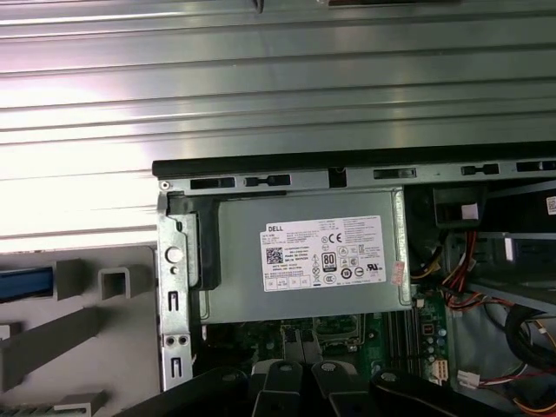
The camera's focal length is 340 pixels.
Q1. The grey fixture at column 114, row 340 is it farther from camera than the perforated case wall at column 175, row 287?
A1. yes

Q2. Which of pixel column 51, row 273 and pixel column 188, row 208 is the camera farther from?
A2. pixel column 51, row 273

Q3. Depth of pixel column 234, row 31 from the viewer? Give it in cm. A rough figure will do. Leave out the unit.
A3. 38

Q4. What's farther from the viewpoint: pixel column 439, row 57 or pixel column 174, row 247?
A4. pixel column 439, row 57

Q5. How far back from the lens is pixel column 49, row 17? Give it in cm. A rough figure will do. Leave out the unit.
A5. 38

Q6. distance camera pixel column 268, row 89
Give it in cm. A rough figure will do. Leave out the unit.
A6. 38

